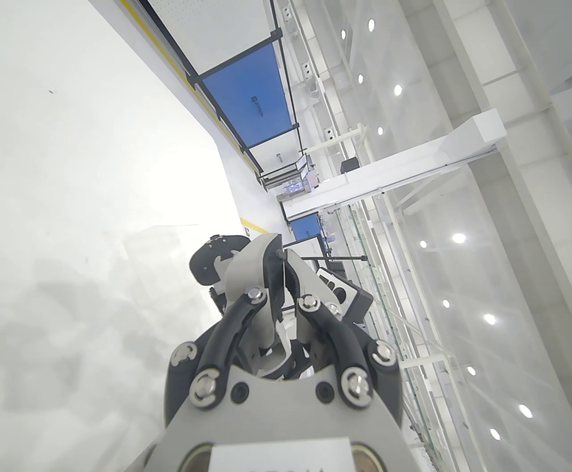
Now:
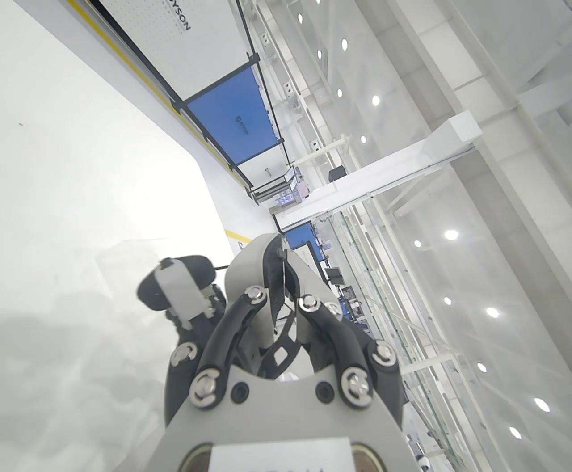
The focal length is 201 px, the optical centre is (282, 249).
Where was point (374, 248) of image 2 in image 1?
[378, 244]
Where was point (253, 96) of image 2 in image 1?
[271, 75]
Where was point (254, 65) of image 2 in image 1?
[275, 41]
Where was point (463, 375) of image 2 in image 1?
[452, 376]
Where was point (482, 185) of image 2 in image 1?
[498, 190]
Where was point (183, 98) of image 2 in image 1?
[199, 72]
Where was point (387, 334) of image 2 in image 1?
[382, 330]
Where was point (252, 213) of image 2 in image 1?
[260, 200]
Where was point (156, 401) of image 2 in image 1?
hidden
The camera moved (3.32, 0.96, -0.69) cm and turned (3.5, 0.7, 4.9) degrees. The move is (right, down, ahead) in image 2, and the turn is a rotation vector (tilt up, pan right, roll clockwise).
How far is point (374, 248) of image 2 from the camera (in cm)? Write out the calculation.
In image 1: (378, 244)
Lens distortion: small
Without the rotation = (378, 244) rotated by (-3.5, -0.7, -4.9) degrees = (375, 248)
Disparity in x = 375 − 374 = 1 px, too small to triangulate
Depth by eye ≈ 533.9 cm
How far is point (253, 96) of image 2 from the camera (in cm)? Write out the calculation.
In image 1: (271, 75)
Lens distortion: small
Without the rotation = (271, 75) rotated by (-3.5, -0.7, -4.9) degrees = (256, 97)
Disparity in x = 256 − 253 = 3 px, too small to triangulate
Depth by eye ≈ 225.8 cm
